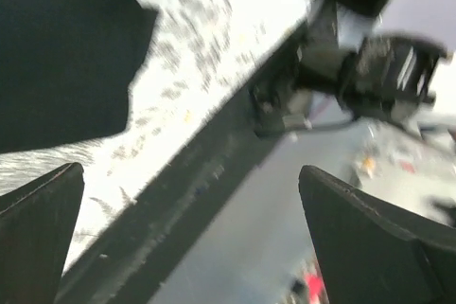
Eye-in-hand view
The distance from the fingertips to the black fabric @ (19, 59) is 5 inches.
